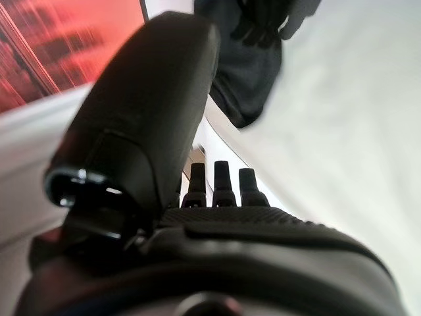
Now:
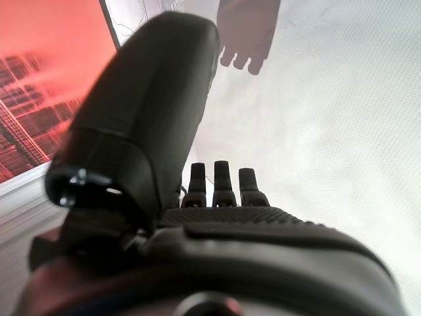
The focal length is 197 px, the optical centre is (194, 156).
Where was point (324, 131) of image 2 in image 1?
[330, 75]
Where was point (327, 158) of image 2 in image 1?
[327, 105]
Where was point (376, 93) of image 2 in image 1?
[388, 34]
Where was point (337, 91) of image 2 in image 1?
[351, 30]
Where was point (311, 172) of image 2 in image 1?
[308, 120]
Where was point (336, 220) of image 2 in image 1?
[321, 167]
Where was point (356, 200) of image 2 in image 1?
[344, 148]
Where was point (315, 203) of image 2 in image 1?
[306, 151]
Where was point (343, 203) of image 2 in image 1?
[331, 151]
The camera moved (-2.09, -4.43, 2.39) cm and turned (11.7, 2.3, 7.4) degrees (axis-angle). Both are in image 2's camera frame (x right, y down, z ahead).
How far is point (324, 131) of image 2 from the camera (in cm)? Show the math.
In image 1: (330, 75)
Lens distortion: small
Corrected for the turn = (330, 75) rotated by (-11.7, -2.3, -7.4) degrees = (302, 106)
Parallax in y = 106 - 131 = -25 px
Pixels from centre = 106 - 156 = -50 px
Depth = (focal length * move down - pixels from centre * move ahead) / parallax = (197 * (-4.43) - (-50) * 2.39) / (-25) = (-872.71 - (-119.5)) / (-25) = -753.21 / (-25) = 30.1 cm
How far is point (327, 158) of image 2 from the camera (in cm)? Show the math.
In image 1: (327, 105)
Lens distortion: small
Corrected for the turn = (327, 105) rotated by (-11.7, -2.3, -7.4) degrees = (306, 132)
Parallax in y = 132 - 158 = -26 px
Pixels from centre = 132 - 156 = -24 px
Depth = (focal length * move down - pixels from centre * move ahead) / parallax = (197 * (-4.43) - (-24) * 2.39) / (-26) = (-872.71 - (-57.36)) / (-26) = -815.35 / (-26) = 31.4 cm
